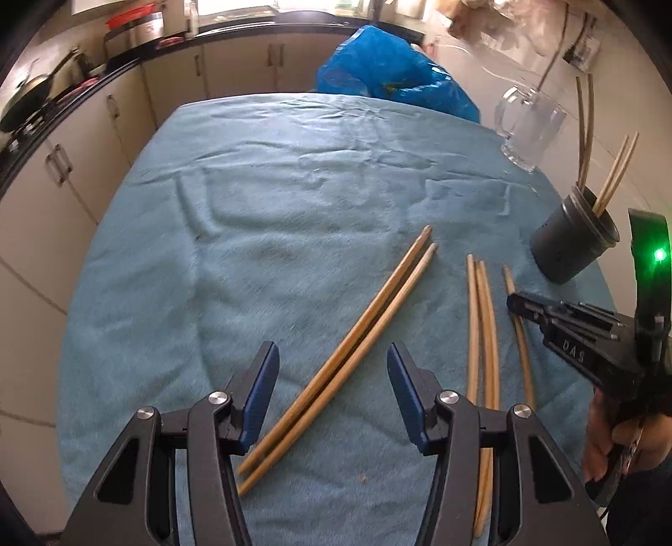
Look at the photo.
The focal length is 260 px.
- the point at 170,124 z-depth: 11.2 inches
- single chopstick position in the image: 523,357
